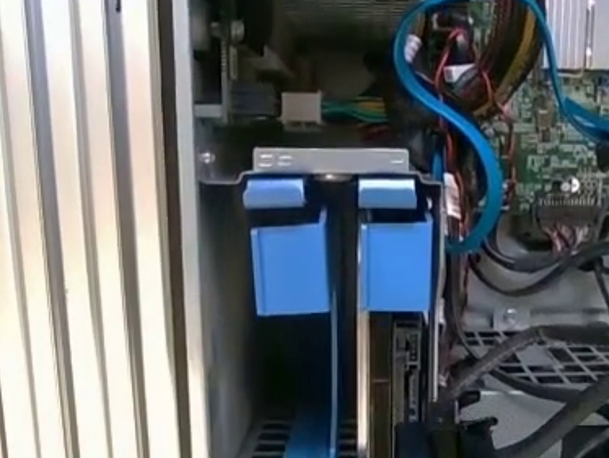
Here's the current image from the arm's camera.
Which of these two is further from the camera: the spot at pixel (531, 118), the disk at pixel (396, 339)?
the spot at pixel (531, 118)

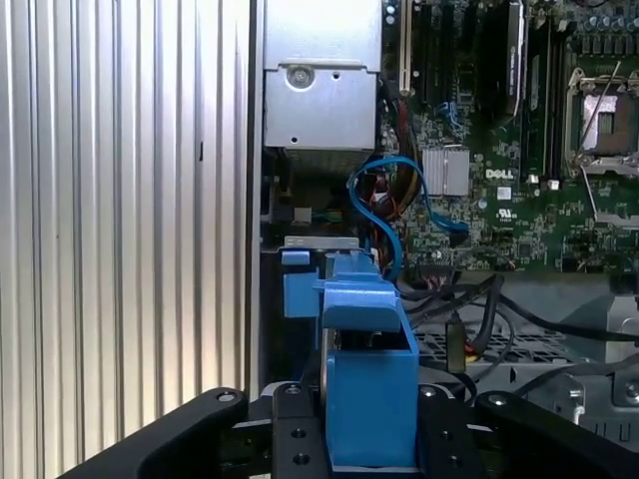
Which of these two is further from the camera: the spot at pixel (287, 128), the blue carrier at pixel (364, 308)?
the spot at pixel (287, 128)

